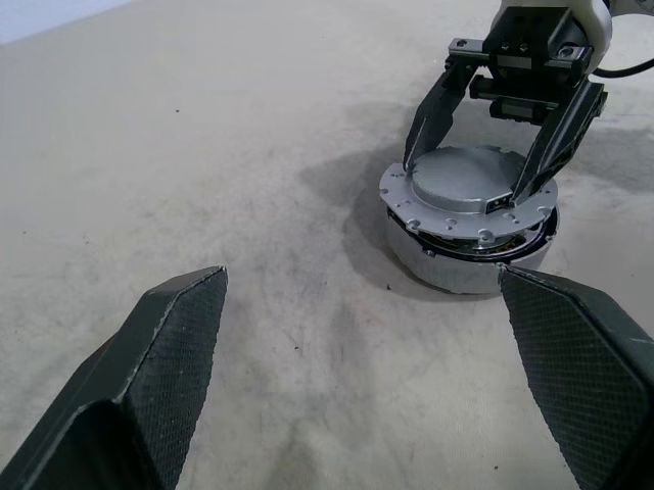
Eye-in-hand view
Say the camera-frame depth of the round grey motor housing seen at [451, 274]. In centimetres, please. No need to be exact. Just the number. 20
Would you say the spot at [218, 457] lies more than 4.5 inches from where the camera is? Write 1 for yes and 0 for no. 1
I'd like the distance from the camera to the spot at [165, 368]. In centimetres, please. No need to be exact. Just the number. 7
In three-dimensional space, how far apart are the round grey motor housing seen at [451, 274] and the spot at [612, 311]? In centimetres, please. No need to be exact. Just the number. 13
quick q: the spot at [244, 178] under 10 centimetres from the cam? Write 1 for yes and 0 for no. 0
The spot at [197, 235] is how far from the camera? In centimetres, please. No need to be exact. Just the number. 26
